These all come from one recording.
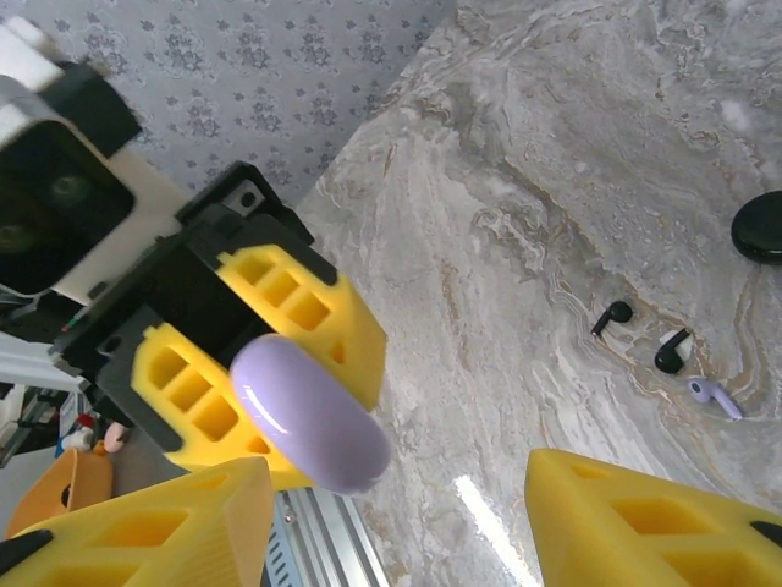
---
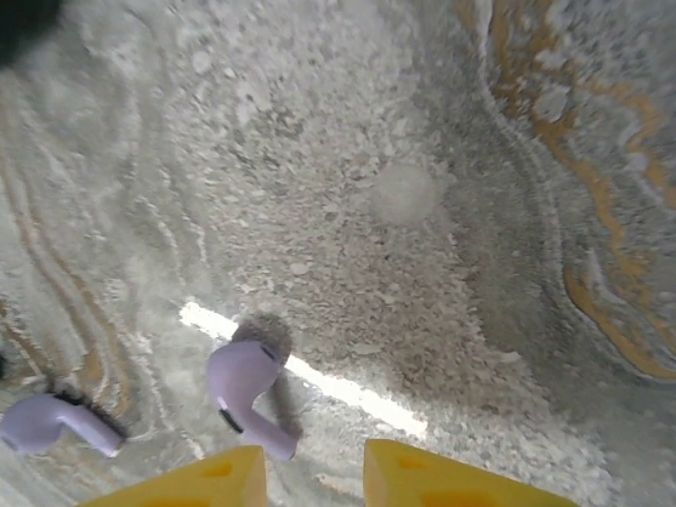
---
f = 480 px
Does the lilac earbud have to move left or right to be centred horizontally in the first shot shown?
left
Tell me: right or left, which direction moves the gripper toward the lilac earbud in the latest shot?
left
